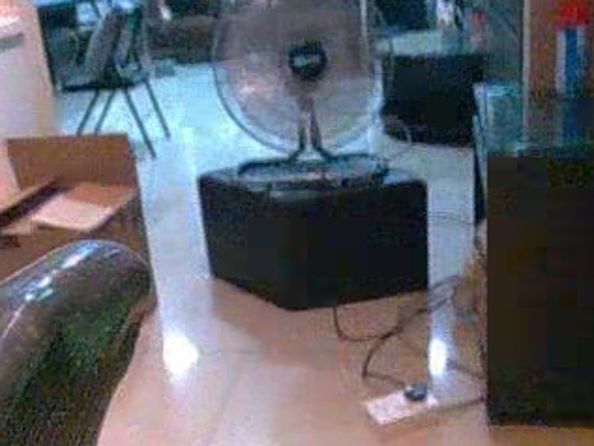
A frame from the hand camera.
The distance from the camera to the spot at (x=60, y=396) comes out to 78 millimeters.
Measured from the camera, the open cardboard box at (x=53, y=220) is 1529 millimeters away.
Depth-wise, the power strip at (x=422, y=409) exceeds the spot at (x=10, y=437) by 1258 millimeters.
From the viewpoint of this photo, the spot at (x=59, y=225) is 1506 millimeters away.
